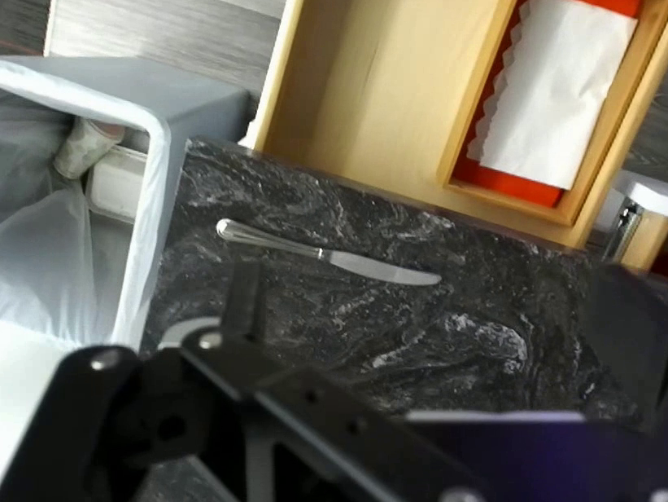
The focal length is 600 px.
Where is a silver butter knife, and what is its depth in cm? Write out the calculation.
Position in the image: (329, 256)
Endpoints: (215, 226), (434, 285)
Apparent span = √((434 - 215)² + (285 - 226)²) = 227 px
Physical span ≈ 22.8 cm
Distance from the camera = focal length × physical span / apparent span = 600 × 22.8 / 227 = 60.3 cm
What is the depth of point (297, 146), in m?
0.730
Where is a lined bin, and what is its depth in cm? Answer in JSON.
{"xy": [159, 143], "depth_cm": 75.6}
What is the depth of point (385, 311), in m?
0.616
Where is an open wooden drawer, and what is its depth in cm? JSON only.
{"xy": [394, 51], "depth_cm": 68.8}
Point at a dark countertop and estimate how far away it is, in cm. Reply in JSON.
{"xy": [483, 313], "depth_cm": 60.7}
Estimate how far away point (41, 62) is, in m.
0.915
